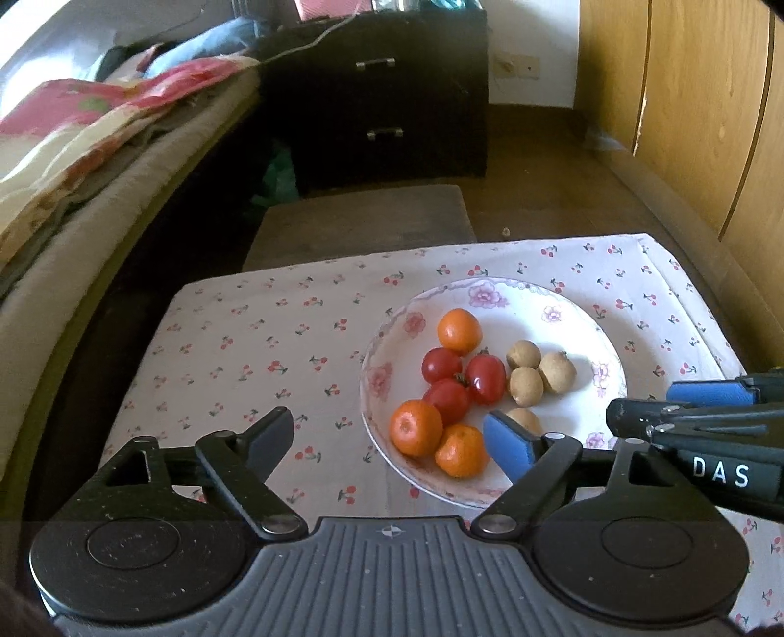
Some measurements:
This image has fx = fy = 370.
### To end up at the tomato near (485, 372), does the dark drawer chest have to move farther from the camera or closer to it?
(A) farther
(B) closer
(B)

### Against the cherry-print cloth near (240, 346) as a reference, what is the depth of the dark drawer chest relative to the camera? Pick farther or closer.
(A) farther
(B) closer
(A)

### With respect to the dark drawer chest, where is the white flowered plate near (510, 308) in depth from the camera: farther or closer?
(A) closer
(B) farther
(A)

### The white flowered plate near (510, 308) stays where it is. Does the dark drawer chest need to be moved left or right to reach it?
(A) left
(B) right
(B)

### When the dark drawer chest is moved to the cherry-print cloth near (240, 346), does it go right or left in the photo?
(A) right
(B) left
(B)

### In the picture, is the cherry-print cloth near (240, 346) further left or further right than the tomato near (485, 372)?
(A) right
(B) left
(B)

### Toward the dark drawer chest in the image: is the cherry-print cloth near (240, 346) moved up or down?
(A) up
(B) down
(A)

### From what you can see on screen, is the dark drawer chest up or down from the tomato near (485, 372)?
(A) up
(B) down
(A)

